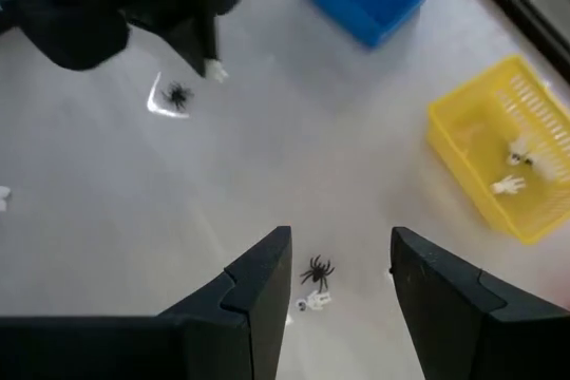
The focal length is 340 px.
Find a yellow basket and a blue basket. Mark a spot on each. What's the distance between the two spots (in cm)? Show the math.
Yellow basket: at (502, 109), depth ≈ 36.9 cm
Blue basket: at (372, 32), depth ≈ 36.2 cm
Gap in the image plane ≈ 16.4 cm
Depth gap = 36.9 - 36.2 = 0.7 cm
Straight-line distance = sqrt(gap in the image plane^2 + depth gap^2) = sqrt(16.4^2 + 0.7^2) = 16.4 cm
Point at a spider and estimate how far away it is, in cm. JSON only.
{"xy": [320, 270], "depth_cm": 34.2}
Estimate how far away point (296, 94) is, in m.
0.383
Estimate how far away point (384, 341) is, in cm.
32.9
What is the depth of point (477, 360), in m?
0.062
